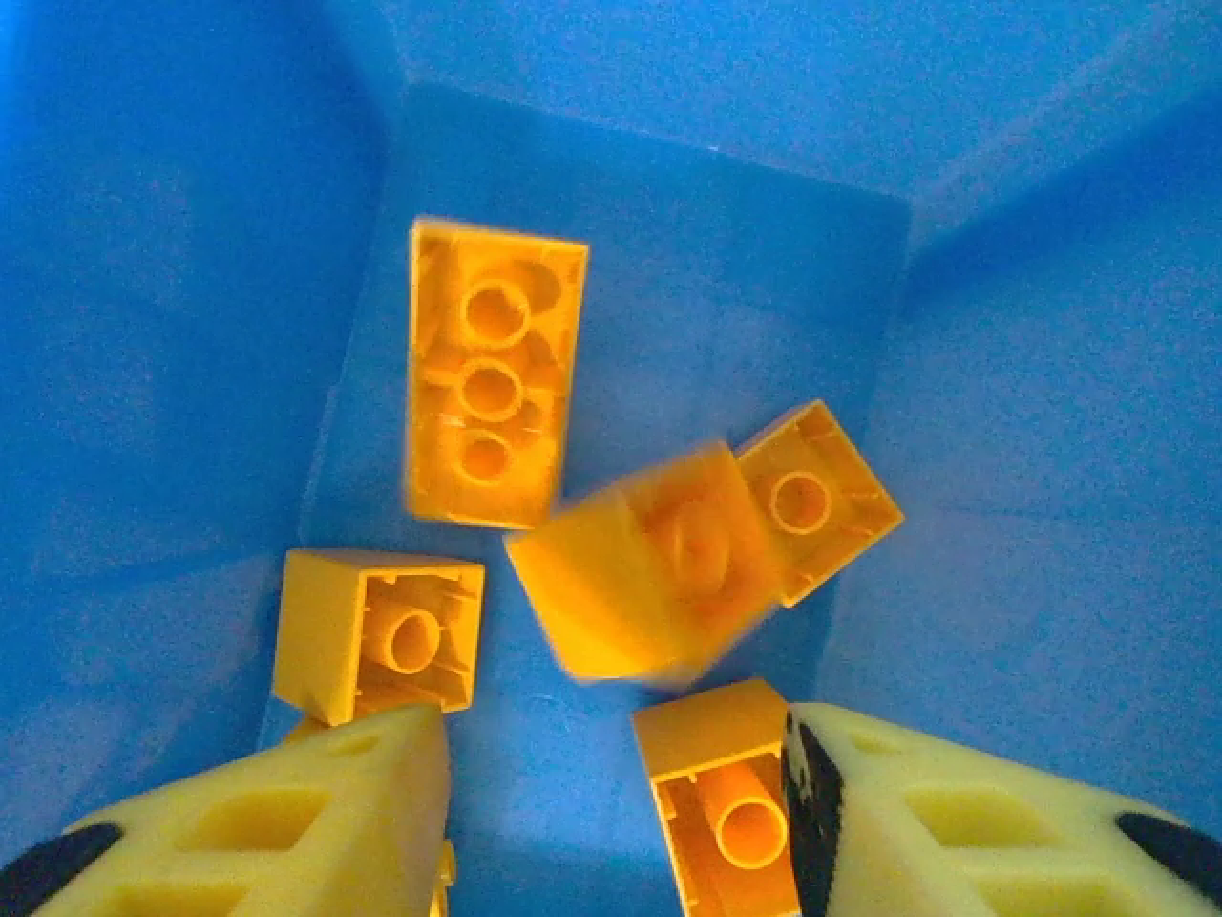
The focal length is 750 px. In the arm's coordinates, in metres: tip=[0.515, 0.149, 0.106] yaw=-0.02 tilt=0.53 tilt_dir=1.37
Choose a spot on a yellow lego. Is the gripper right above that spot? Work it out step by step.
Yellow lego: at (493, 295)
Spot straight below the gripper: (575, 634)
Gap right in the picture: about -0.017 m
Gap up in the picture: about 0.072 m
Picture right, in the arm's axes = (cos(yaw), sin(yaw)) = (cos(-0.02), sin(-0.02)) = (1.000, -0.020)
Picture up, in the arm's axes = (-sin(yaw), cos(yaw)) = (0.020, 1.000)
Move = gap right * picture right + gap up * picture up = -0.017 * (1.000, -0.020) + 0.072 * (0.020, 1.000) = (-0.016, 0.072) m
New position = tip + move = (0.515, 0.149) + (-0.016, 0.072) = (0.499, 0.221) m
Distance to move = sqrt((-0.016)^2 + 0.072^2) = 0.074 m
Lined up (within 0.02 m)? 0.074 >= 0.02, so no
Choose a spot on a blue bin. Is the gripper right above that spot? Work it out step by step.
Blue bin: at (936, 220)
Spot straight below the gripper: (575, 634)
Gap right in the picture: about 0.083 m
Gap up in the picture: about 0.094 m
Picture right, in the arm's axes = (cos(yaw), sin(yaw)) = (cos(-0.02), sin(-0.02)) = (1.000, -0.020)
Picture up, in the arm's axes = (-sin(yaw), cos(yaw)) = (0.020, 1.000)
Move = gap right * picture right + gap up * picture up = 0.083 * (1.000, -0.020) + 0.094 * (0.020, 1.000) = (0.085, 0.092) m
New position = tip + move = (0.515, 0.149) + (0.085, 0.092) = (0.600, 0.241) m
Distance to move = sqrt(0.085^2 + 0.092^2) = 0.125 m
Lined up (within 0.02 m)? 0.125 >= 0.02, so no
